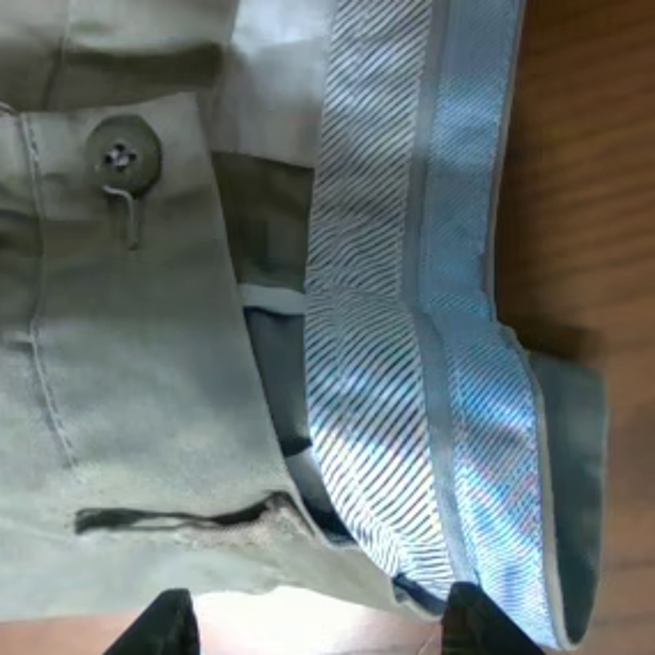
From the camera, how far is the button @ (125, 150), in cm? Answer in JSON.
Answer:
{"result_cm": 16.8}
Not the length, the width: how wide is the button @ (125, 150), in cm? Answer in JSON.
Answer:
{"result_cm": 1.7}
